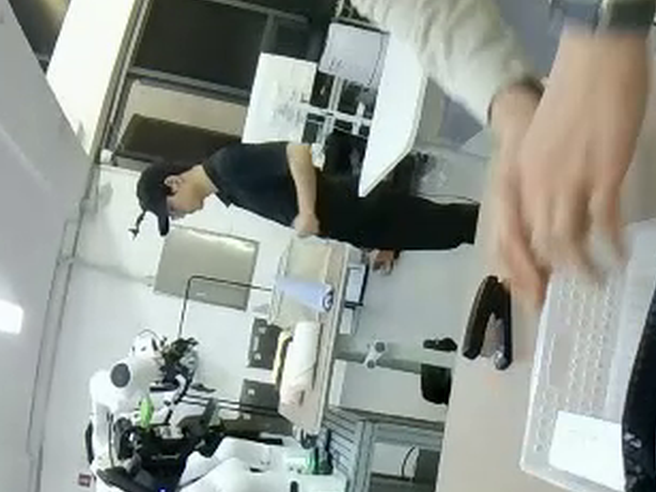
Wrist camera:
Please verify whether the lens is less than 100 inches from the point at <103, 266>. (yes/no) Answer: no
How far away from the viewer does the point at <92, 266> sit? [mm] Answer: 6071 millimeters
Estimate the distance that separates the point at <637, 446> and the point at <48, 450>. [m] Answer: 6.22 meters
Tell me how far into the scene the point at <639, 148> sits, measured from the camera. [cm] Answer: 81 centimeters
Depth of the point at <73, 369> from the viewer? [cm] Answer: 602 centimeters
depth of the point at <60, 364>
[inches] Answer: 237 inches
